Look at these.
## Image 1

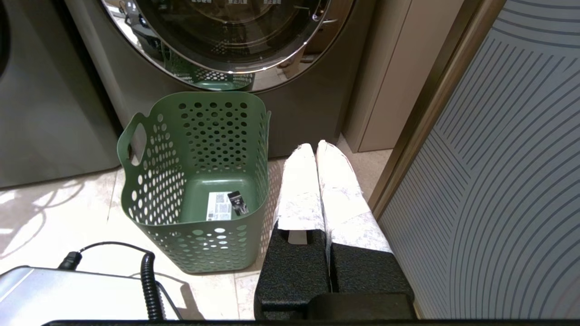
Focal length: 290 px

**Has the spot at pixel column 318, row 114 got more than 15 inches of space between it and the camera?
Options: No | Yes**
Yes

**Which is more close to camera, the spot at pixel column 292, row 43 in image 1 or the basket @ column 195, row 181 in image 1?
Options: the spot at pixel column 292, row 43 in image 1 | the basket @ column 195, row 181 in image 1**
the spot at pixel column 292, row 43 in image 1

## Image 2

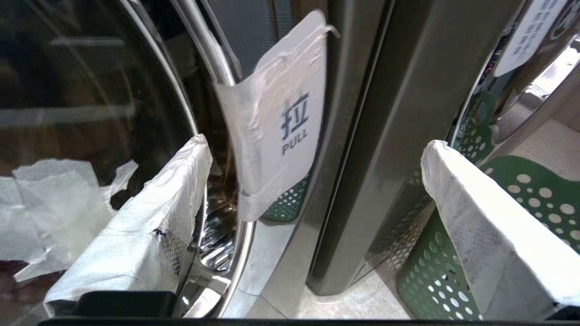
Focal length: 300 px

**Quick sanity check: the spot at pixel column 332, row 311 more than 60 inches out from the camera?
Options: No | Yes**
No

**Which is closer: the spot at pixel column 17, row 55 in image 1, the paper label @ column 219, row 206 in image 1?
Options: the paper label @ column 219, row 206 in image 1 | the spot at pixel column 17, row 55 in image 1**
the spot at pixel column 17, row 55 in image 1

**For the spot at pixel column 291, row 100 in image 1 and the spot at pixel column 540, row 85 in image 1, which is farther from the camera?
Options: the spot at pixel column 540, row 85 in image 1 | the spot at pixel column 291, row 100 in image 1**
the spot at pixel column 291, row 100 in image 1

